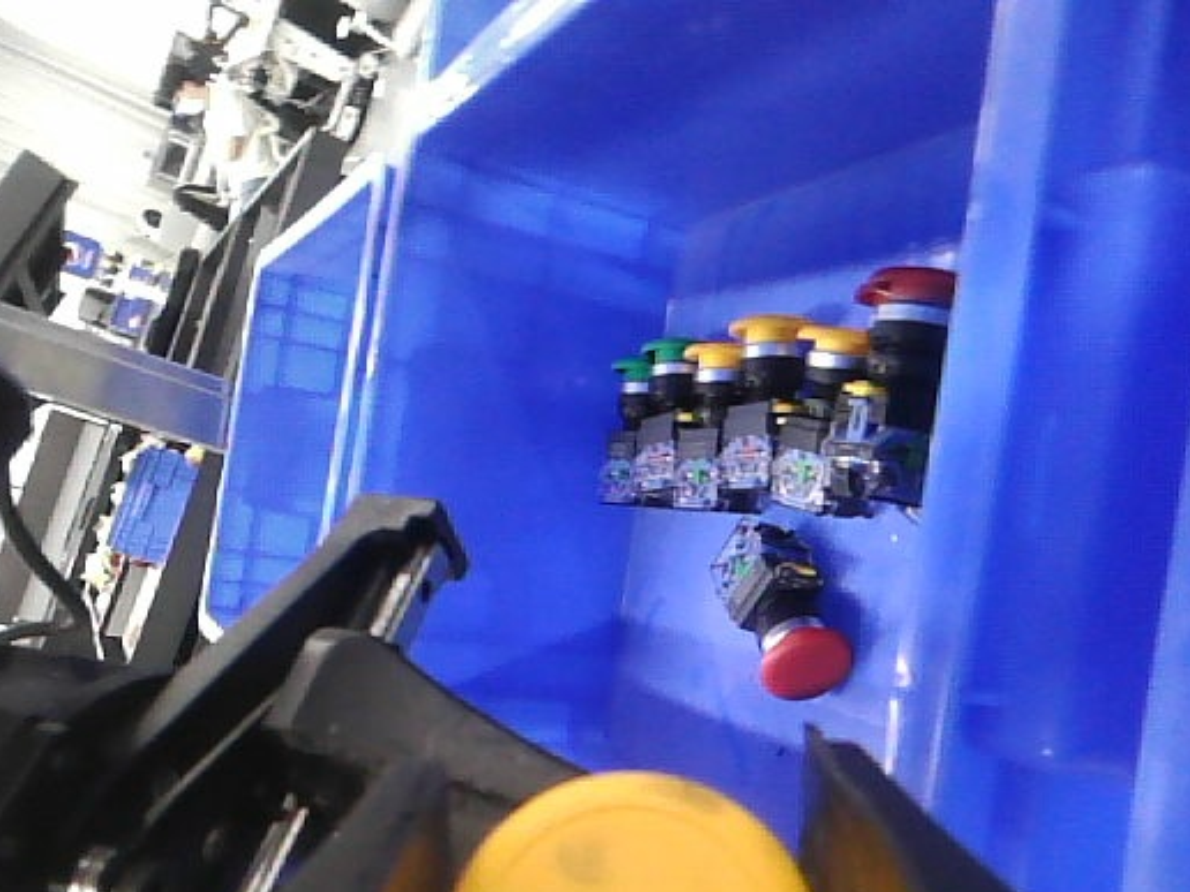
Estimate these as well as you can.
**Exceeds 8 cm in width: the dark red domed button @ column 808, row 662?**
No.

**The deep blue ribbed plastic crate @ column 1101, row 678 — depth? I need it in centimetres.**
19 cm.

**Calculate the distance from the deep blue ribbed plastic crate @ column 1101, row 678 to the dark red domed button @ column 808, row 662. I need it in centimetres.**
24 cm.

